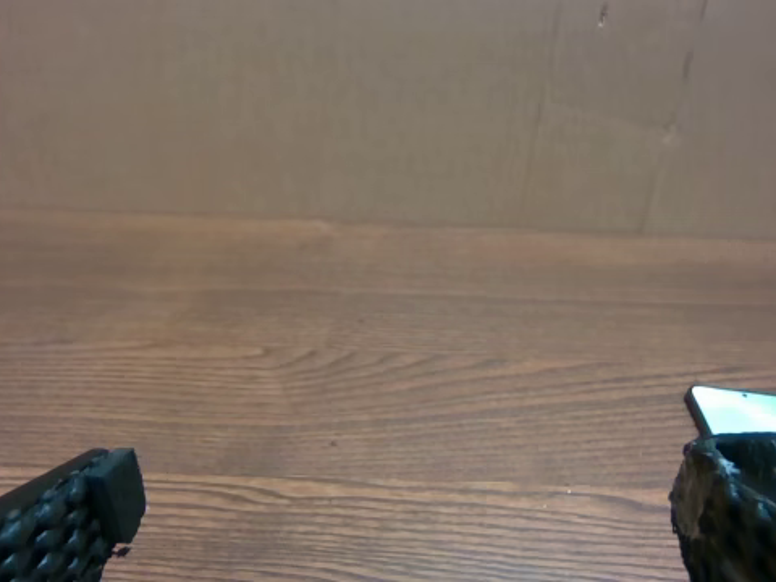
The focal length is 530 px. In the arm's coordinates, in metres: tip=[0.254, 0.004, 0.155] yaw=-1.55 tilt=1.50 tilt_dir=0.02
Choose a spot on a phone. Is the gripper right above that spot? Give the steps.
Phone: pixel (729, 411)
Spot straight below the gripper: below the picture
Gap right in the picture ≈ 0.240 m
Gap up in the picture ≈ 0.197 m
Picture right, in the arm's axes = (cos(yaw), sin(yaw)) = (cos(-1.55), sin(-1.55)) = (0.021, -1.000)
Picture up, in the arm's axes = (-sin(yaw), cos(yaw)) = (1.000, 0.021)
Move = gap right * picture right + gap up * picture up = 0.240 * (0.021, -1.000) + 0.197 * (1.000, 0.021) = (0.202, -0.236) m
Goal = tip + move = (0.254, 0.004) + (0.202, -0.236) = (0.456, -0.232) m
Distance to move = sqrt(0.202^2 + (-0.236)^2) = 0.311 m
Lined up (within 0.02 m)? 0.311 >= 0.02, so no
